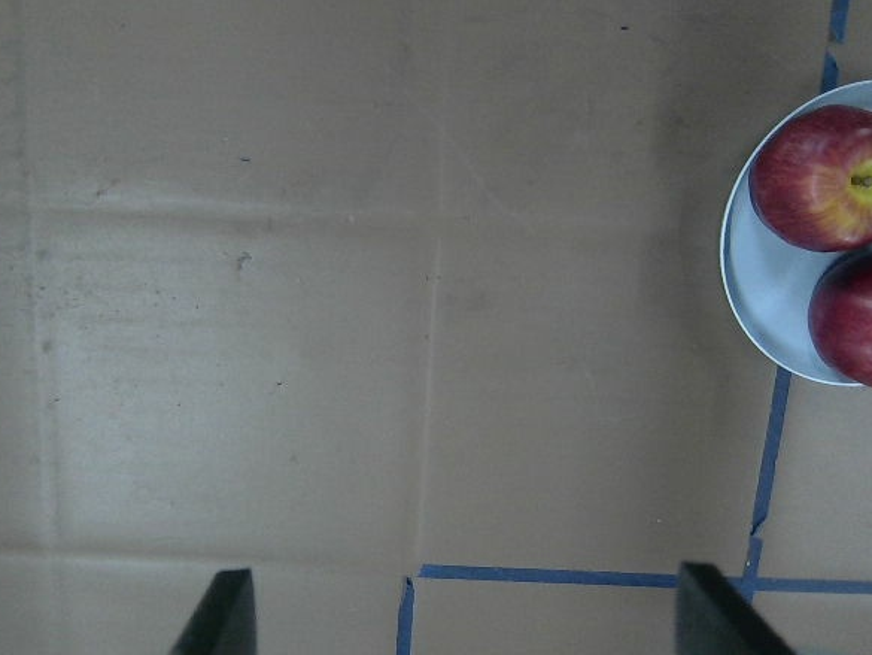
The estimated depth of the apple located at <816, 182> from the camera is 357 millimetres.
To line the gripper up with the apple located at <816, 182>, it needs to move 197 millimetres to the right.
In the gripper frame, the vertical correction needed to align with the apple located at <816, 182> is 115 millimetres up.
